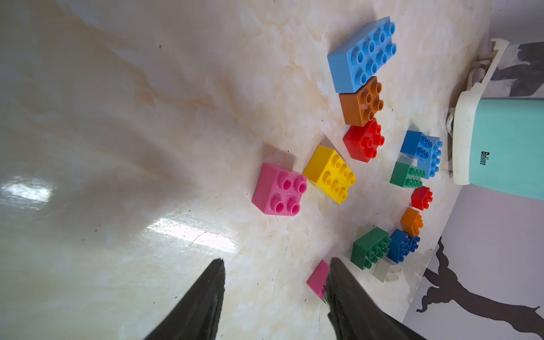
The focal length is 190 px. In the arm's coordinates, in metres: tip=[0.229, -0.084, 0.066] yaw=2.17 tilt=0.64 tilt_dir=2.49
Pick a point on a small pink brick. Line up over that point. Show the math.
Small pink brick: pixel (282, 186)
Spot straight below the gripper: (230, 220)
Gap right in the image ≈ 0.028 m
Gap up in the image ≈ 0.025 m
Image right, in the arm's axes = (cos(yaw), sin(yaw)) = (cos(2.17), sin(2.17)) = (-0.564, 0.826)
Image up, in the arm's axes = (-sin(yaw), cos(yaw)) = (-0.826, -0.564)
Move = gap right × image right + gap up × image up = 0.028 × (-0.564, 0.826) + 0.025 × (-0.826, -0.564) = (-0.036, 0.009) m
Target = tip + move = (0.229, -0.084) + (-0.036, 0.009) = (0.193, -0.075) m
Length of the move = √((-0.036)² + 0.009²) = 0.037 m
Already lined up (within 0.02 m)? 0.037 ≥ 0.02, so no
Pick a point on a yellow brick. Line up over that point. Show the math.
Yellow brick: pixel (327, 171)
Spot straight below the gripper: (230, 220)
Gap right in the image ≈ 0.080 m
Gap up in the image ≈ 0.024 m
Image right, in the arm's axes = (cos(yaw), sin(yaw)) = (cos(2.17), sin(2.17)) = (-0.564, 0.826)
Image up, in the arm's axes = (-sin(yaw), cos(yaw)) = (-0.826, -0.564)
Move = gap right × image right + gap up × image up = 0.080 × (-0.564, 0.826) + 0.024 × (-0.826, -0.564) = (-0.065, 0.053) m
Target = tip + move = (0.229, -0.084) + (-0.065, 0.053) = (0.164, -0.031) m
Length of the move = √((-0.065)² + 0.053²) = 0.084 m
Already lined up (within 0.02 m)? 0.084 ≥ 0.02, so no
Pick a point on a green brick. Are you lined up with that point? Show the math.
Green brick: pixel (371, 247)
Spot straight below the gripper: (230, 220)
Gap right in the image ≈ 0.188 m
Gap up in the image ≈ -0.098 m
Image right, in the arm's axes = (cos(yaw), sin(yaw)) = (cos(2.17), sin(2.17)) = (-0.564, 0.826)
Image up, in the arm's axes = (-sin(yaw), cos(yaw)) = (-0.826, -0.564)
Move = gap right × image right + gap up × image up = 0.188 × (-0.564, 0.826) + (-0.098) × (-0.826, -0.564) = (-0.025, 0.211) m
Target = tip + move = (0.229, -0.084) + (-0.025, 0.211) = (0.204, 0.127) m
Length of the move = √((-0.025)² + 0.211²) = 0.212 m
Lined up (within 0.02 m)? 0.212 ≥ 0.02, so no
